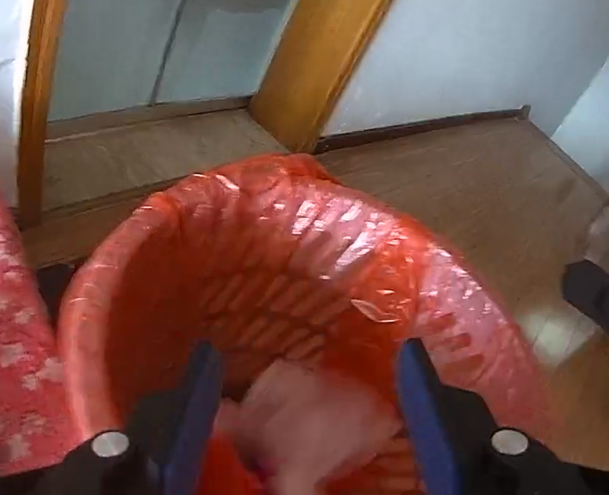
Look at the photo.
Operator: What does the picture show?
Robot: A gripper is held over a red slatted basket with a plastic liner and a pale, blurry item inside, standing on a wooden floor near a doorway.
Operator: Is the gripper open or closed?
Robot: The gripper is open, with its two fingers apart.
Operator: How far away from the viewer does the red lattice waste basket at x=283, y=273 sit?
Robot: ~36.5 cm
